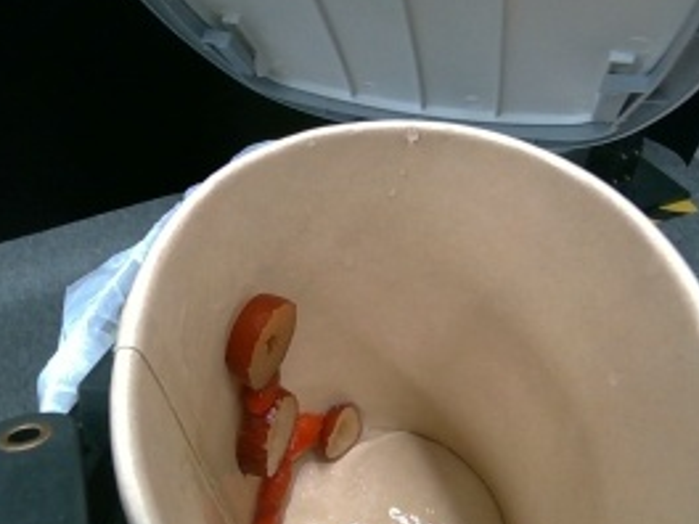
Question: Which has more distance from the camera: pixel [615, 456] or pixel [528, 19]?
Answer: pixel [528, 19]

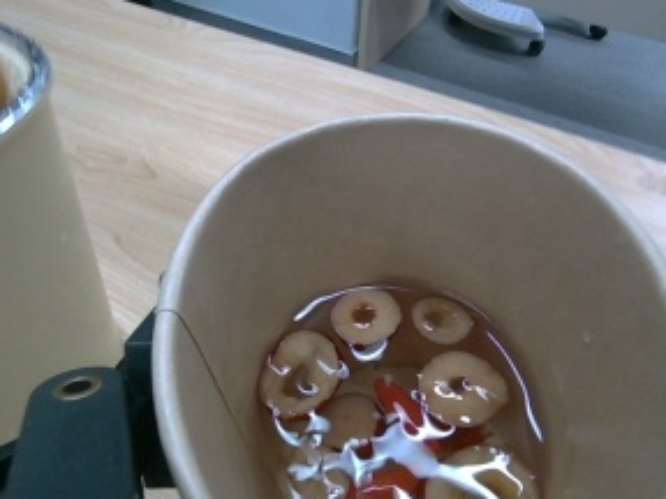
Question: Which has more distance from the camera: pixel [588, 324] or pixel [260, 102]?
Answer: pixel [260, 102]

